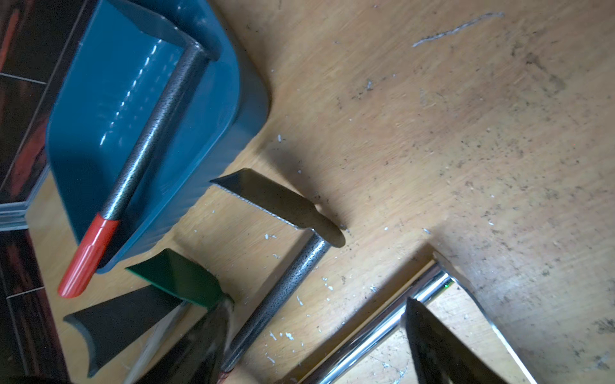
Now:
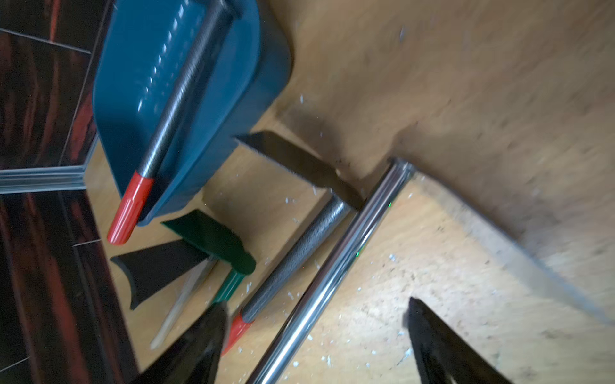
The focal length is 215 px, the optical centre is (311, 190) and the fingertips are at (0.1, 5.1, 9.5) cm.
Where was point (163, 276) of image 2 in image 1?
[128, 332]
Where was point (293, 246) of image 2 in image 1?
[275, 285]
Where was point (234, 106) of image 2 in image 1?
[213, 146]
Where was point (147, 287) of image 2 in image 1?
[108, 347]
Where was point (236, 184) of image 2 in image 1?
[212, 221]
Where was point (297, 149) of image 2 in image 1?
[277, 188]
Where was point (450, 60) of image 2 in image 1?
[411, 109]
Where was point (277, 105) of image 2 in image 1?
[255, 143]
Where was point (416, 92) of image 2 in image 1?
[385, 135]
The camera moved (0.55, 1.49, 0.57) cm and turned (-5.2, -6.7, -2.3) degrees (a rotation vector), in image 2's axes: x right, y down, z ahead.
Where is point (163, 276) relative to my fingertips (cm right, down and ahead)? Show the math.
Match in image 1: (128, 332)
Lens distortion: small, but non-square pixels can throw off triangulation
Estimated depth: about 25.3 cm
Right of the camera: about -17.4 cm
Down from the camera: about 9.5 cm
From the fingertips = (right, down, depth) - fingertips = (-17.4, 9.5, 25.3) - (0.1, 5.1, 9.5) = (-17.5, 4.4, 15.8) cm
Between the fingers? no
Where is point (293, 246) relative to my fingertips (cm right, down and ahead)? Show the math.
Match in image 1: (275, 285)
Lens distortion: small, but non-square pixels can throw off triangulation
Estimated depth: about 23.5 cm
Right of the camera: about -1.9 cm
Down from the camera: about 5.7 cm
From the fingertips = (right, down, depth) - fingertips = (-1.9, 5.7, 23.5) - (0.1, 5.1, 9.5) = (-2.0, 0.6, 14.0) cm
Between the fingers? no
